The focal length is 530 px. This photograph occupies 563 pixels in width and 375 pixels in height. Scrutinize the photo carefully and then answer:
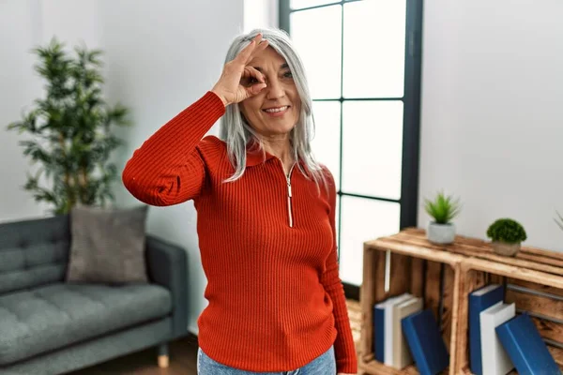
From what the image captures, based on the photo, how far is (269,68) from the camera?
122 cm

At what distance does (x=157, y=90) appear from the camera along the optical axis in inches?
125

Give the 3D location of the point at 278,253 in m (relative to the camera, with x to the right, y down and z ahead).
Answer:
(-0.01, 0.14, 1.17)

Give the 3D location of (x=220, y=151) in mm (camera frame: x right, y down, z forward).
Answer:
(-135, -81, 1193)

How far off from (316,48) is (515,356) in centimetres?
161

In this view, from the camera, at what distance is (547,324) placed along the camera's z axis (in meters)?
1.78

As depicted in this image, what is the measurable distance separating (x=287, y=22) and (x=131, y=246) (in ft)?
4.77

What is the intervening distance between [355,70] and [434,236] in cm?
89

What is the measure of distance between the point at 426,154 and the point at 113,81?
234 centimetres

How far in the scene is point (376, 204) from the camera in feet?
7.80

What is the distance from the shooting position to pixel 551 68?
172cm

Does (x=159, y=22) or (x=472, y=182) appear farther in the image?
(x=159, y=22)

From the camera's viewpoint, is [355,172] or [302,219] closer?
[302,219]

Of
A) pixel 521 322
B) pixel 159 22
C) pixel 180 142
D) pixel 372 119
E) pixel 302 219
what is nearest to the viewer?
pixel 180 142

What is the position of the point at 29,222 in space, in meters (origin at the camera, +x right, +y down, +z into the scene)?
(-1.37, 0.19, 2.91)

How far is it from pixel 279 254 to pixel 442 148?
1113 millimetres

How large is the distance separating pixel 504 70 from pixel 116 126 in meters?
2.59

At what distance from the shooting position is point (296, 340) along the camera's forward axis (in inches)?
47.4

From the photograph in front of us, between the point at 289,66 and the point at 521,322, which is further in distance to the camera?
the point at 521,322

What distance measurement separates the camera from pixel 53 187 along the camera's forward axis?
3797mm

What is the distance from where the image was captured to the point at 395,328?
1.94 meters

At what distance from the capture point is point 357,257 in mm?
2516

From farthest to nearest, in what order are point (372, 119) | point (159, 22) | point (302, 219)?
1. point (159, 22)
2. point (372, 119)
3. point (302, 219)
